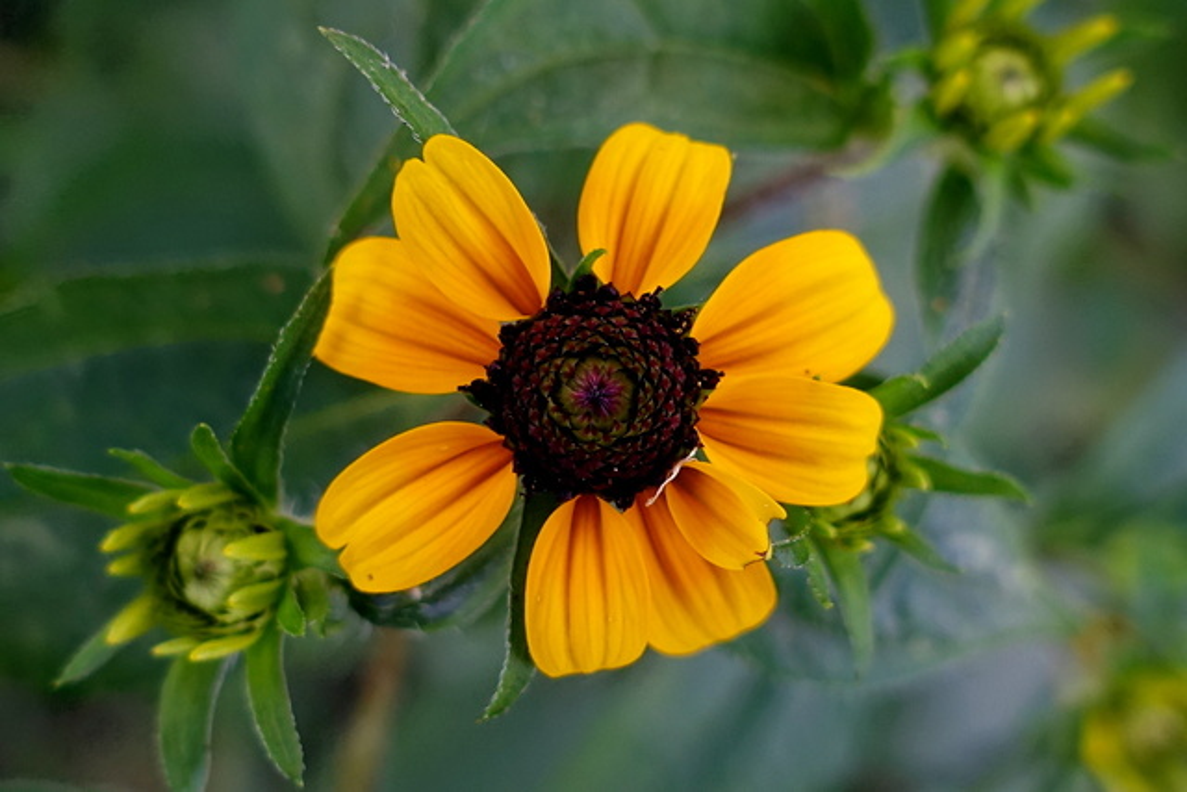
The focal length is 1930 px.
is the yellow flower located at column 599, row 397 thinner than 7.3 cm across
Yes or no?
yes
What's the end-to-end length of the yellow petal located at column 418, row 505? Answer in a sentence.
A ruler laid along the yellow petal located at column 418, row 505 would read about 1.3 cm.
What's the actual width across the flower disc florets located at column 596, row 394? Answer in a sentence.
The breadth of the flower disc florets located at column 596, row 394 is about 1.5 cm.
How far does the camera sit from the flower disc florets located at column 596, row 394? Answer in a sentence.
The camera depth at the flower disc florets located at column 596, row 394 is 12.1 cm.
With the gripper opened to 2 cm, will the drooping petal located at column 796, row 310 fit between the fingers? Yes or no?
yes
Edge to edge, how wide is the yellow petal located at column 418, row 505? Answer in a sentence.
The real-world width of the yellow petal located at column 418, row 505 is close to 0.9 cm.
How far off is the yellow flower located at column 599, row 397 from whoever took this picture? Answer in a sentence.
The yellow flower located at column 599, row 397 is at a depth of 12.1 cm.
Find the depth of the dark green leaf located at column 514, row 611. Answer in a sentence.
The range from the camera to the dark green leaf located at column 514, row 611 is 12.3 cm.
